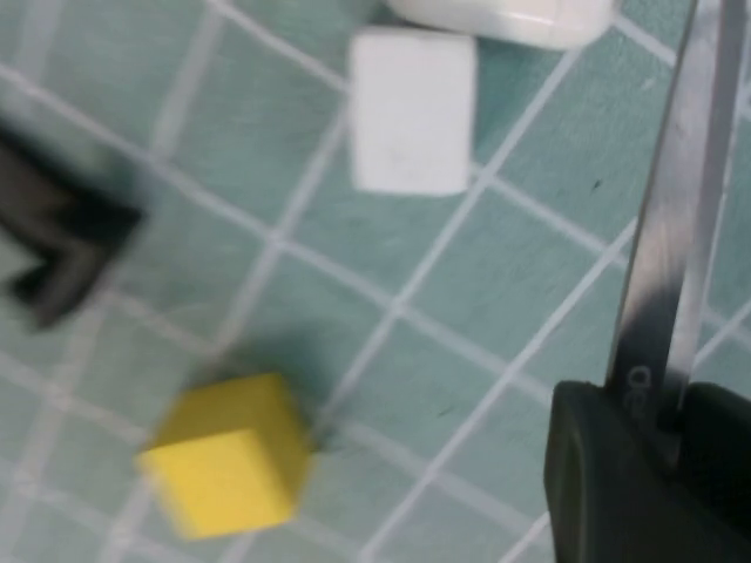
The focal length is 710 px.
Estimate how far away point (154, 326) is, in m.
0.225
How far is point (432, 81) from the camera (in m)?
0.146
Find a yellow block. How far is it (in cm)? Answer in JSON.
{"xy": [228, 456], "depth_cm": 20.0}
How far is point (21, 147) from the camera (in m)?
0.201
